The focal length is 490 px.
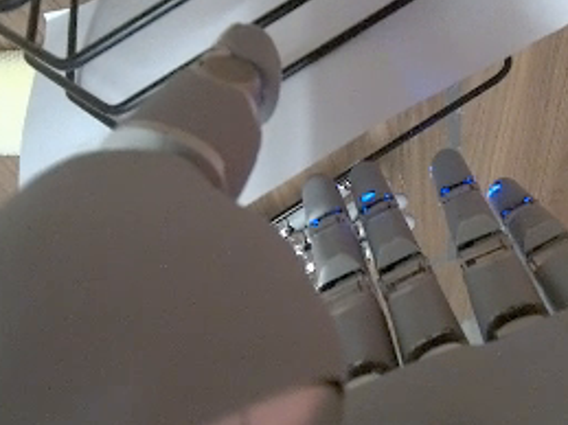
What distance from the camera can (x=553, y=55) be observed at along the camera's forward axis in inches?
18.38

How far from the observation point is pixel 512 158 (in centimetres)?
56.5

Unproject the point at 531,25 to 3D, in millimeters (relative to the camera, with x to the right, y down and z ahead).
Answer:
(80, -57, 148)

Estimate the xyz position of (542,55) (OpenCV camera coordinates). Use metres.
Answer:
(0.266, -0.151, 0.465)

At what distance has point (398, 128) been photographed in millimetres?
497

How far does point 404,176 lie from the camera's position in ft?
1.798

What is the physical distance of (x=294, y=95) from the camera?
7.06 inches

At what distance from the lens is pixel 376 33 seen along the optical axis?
173 millimetres

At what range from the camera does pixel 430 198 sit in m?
0.581

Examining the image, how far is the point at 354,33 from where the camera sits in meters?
0.176

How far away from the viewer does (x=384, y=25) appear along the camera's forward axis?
17.3 centimetres
